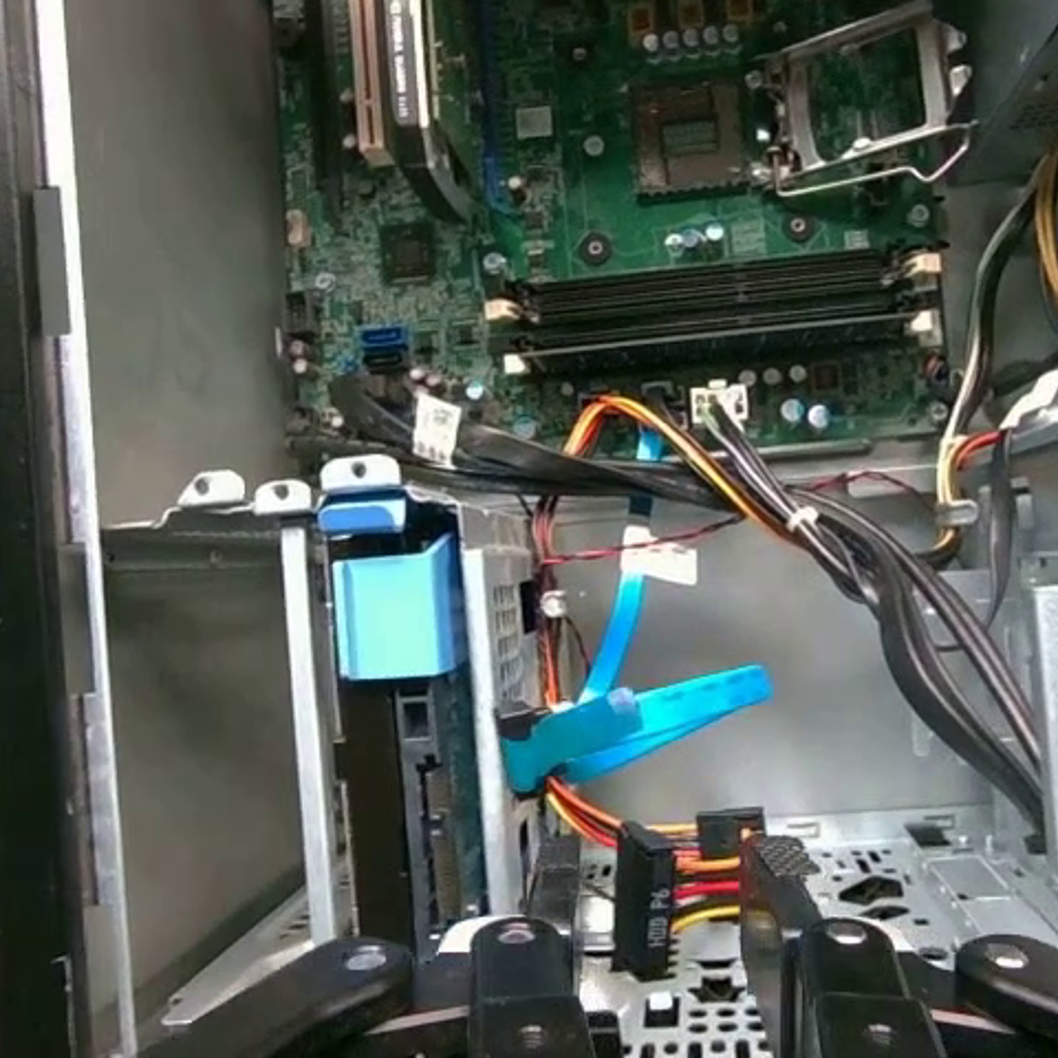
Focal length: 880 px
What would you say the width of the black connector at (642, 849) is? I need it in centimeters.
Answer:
1.0 cm
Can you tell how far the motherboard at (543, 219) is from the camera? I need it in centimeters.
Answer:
33.1 cm
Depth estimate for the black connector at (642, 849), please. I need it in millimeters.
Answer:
158 mm
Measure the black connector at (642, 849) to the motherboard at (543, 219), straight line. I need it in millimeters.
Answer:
250 mm
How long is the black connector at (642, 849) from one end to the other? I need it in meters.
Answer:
0.026 m
